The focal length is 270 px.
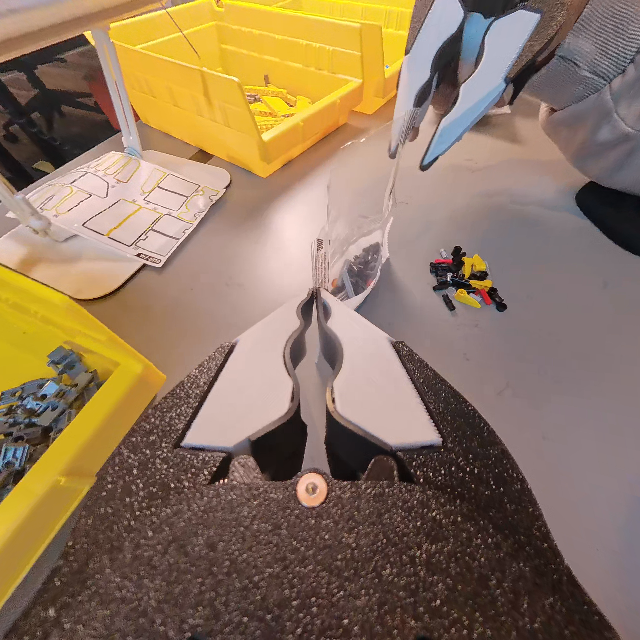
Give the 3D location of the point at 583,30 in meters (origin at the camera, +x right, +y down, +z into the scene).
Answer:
(0.204, -0.224, 0.207)

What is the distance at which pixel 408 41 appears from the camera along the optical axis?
7.40 inches

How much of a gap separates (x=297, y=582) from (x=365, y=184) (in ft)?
0.549

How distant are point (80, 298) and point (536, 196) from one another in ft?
1.607

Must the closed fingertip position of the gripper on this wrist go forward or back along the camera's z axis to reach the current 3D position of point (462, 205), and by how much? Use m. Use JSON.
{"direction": "forward", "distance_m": 0.156}

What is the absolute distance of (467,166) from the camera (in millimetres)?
349

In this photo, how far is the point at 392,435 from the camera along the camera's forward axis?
6.6 cm

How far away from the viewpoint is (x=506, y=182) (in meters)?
0.329

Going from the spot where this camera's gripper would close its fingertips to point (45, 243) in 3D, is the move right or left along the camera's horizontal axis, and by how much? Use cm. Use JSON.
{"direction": "left", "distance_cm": 28.6}

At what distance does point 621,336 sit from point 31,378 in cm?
46.6

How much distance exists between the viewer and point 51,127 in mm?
1722

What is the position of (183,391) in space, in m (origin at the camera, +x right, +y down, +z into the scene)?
(-0.039, 0.020, 0.077)

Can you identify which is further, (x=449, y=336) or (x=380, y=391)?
(x=449, y=336)

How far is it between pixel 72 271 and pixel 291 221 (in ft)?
0.723

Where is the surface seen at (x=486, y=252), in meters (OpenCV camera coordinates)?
(0.167, -0.067, 0.269)

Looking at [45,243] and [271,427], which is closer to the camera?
[271,427]

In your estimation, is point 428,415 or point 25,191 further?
point 25,191

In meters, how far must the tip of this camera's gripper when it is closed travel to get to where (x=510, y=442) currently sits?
0.161

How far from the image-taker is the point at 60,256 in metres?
0.270

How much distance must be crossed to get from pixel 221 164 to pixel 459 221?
31.0 cm

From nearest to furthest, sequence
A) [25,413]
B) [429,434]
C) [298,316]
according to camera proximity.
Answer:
[429,434], [298,316], [25,413]

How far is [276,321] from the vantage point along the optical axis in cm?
10.7

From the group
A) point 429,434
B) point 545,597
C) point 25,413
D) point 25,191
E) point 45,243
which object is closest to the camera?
point 545,597

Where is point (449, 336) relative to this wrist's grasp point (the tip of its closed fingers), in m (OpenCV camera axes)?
(0.107, 0.028, 0.069)

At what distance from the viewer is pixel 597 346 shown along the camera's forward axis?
214 mm

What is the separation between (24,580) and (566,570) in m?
0.248

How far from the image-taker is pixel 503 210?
11.93 inches
